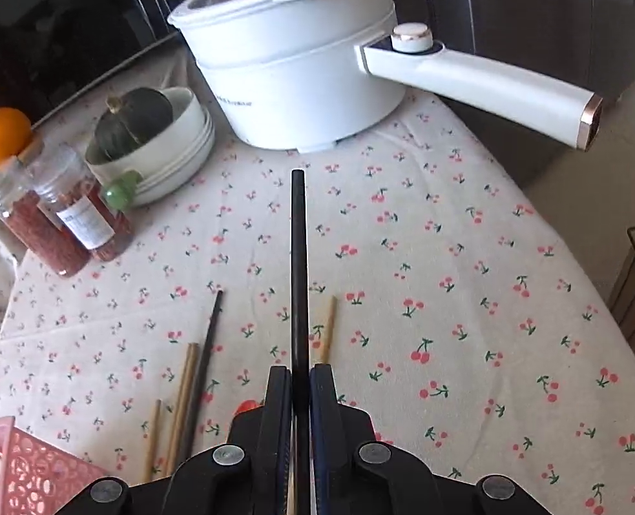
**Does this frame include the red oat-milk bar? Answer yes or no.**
no

